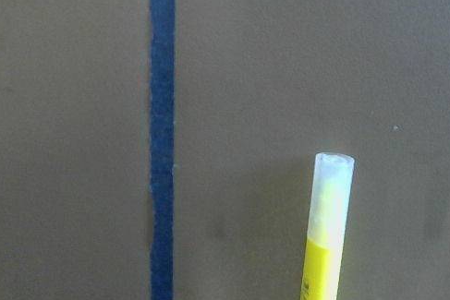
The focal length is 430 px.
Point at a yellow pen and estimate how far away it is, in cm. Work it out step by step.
Pixel: (334, 167)
Edge pixels: (307, 241), (342, 245)
Span in pixels = √((342 − 307)² + (245 − 241)²) = 35 px
True span ≈ 1.5 cm
Depth = focal length × true span / span in pixels = 430 × 1.5 / 35 = 18.4 cm
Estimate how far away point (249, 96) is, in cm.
17.5
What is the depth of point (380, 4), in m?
0.168
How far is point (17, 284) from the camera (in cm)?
19.1
